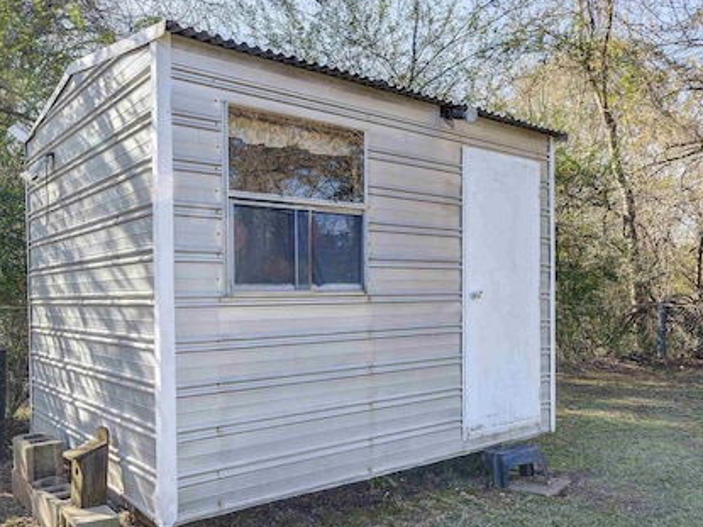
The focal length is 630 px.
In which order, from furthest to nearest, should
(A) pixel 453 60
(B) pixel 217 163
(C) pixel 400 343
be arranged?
(A) pixel 453 60 > (C) pixel 400 343 > (B) pixel 217 163

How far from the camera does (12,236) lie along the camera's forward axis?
5832 mm

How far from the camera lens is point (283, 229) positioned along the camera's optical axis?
11.7ft

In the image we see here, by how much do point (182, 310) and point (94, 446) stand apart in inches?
40.6

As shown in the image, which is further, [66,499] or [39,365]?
[39,365]

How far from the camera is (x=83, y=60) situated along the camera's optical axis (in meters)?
4.02

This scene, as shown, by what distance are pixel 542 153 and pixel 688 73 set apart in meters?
5.16

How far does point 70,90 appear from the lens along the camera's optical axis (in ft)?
14.1

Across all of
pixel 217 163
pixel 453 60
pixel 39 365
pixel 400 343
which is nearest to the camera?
pixel 217 163

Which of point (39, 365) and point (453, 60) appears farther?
point (453, 60)

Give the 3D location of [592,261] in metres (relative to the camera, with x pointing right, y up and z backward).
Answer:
(3.71, 0.01, -9.79)

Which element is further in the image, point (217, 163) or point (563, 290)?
point (563, 290)

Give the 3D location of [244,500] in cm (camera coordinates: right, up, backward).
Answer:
(-58, -128, -330)

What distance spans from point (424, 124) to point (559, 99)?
710 cm

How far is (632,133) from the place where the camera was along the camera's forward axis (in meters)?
10.1

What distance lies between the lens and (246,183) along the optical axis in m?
3.43

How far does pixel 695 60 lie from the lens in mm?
8987

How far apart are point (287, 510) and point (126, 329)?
148 cm

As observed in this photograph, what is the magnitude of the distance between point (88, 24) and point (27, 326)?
3.38 m

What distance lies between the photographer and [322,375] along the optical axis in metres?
3.70

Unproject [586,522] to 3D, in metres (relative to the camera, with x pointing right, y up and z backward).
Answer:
(1.39, -1.53, -3.64)

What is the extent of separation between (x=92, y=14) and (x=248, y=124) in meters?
4.44

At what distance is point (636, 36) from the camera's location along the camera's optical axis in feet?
31.2
